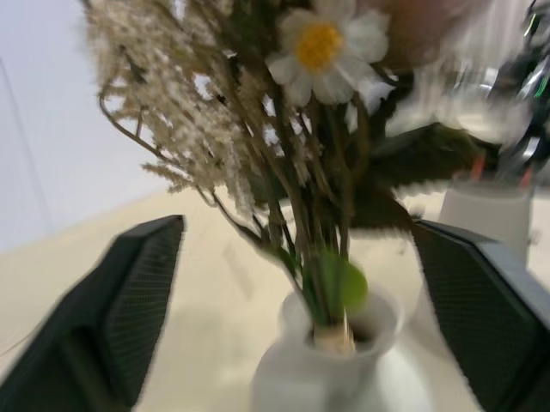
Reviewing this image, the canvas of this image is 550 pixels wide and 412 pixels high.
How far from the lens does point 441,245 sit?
0.08 meters

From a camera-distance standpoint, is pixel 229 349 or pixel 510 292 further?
pixel 229 349

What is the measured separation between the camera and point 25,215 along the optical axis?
0.47 meters

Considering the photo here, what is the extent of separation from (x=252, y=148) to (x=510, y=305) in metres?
0.07

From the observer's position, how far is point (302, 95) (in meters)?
0.09

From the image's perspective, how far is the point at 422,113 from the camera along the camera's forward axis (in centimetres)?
12.2

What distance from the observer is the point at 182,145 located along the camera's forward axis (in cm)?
10.8

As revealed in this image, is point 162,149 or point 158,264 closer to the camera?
point 158,264

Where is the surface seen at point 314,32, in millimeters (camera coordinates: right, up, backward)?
(11, 47, -90)

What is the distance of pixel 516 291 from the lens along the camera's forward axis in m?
0.06

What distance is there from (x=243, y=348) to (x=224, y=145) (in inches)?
8.67

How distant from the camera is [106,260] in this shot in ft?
0.23

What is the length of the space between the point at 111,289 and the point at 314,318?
0.337 ft

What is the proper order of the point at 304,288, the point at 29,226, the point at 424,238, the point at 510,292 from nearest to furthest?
1. the point at 510,292
2. the point at 424,238
3. the point at 304,288
4. the point at 29,226

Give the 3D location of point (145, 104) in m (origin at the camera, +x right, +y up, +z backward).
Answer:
(-0.042, 0.033, -0.109)

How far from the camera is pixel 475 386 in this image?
0.07 metres

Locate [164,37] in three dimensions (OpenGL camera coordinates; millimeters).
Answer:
(-32, 50, -98)

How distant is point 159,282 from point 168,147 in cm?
4.8

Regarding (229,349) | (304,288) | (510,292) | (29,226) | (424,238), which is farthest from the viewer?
(29,226)

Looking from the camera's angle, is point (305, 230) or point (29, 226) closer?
point (305, 230)

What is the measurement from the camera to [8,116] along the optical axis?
0.43 m
